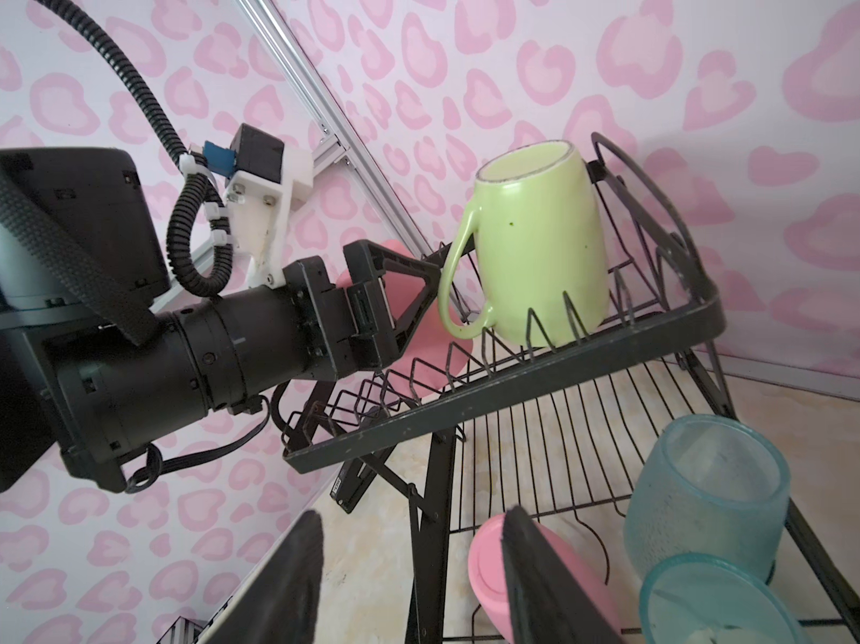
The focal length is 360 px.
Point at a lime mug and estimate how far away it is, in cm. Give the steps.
Pixel: (531, 219)
Opposite edges: (454, 239), (604, 245)
Size in the image = sqrt((604 - 454)^2 + (245 - 239)^2) = 150 px
True size ≈ 8.8 cm
Distance = focal length * true size / size in the image = 360 * 8.8 / 150 = 21.1 cm
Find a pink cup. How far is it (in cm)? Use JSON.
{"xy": [484, 551], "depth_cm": 25.0}
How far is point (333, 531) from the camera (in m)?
0.546
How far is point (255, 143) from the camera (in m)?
0.205
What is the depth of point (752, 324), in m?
0.352
